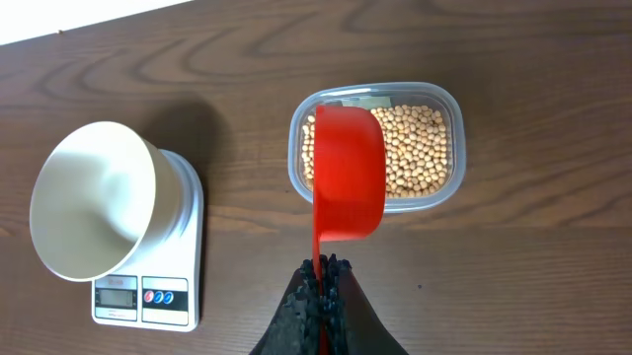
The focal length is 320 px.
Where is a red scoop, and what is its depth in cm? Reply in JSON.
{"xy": [348, 182], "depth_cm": 9.8}
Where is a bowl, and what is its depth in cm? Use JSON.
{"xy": [93, 197], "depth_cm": 40.1}
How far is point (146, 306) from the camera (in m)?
0.387
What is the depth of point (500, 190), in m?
0.325
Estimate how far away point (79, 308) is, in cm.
43.3
